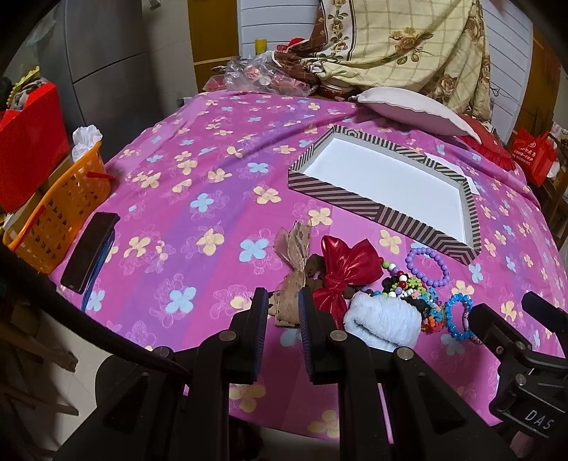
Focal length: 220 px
What depth does the camera see pixel (146, 230) at? No need to be exact. Answer in a sentence. -> It's about 30 cm away.
What depth would a depth sensor at the camera report for pixel (299, 239)? No need to be exact. Tell me briefly. -> Estimated at 24 cm.
The tan ribbon bow at (294, 270) — depth? No need to be exact. Answer in a sentence. -> The tan ribbon bow at (294, 270) sits about 24 cm away.
Between pixel (441, 225) and pixel (345, 345), which is at greater depth? Answer in a sentence. -> It would be pixel (441, 225).
Tell me the distance from the viewpoint to pixel (300, 393). No need to be exact. Answer in a sentence. -> The depth is 17 cm.
Let me know the depth of pixel (153, 302). No need to be exact. Answer in a sentence. -> Pixel (153, 302) sits about 23 cm away.
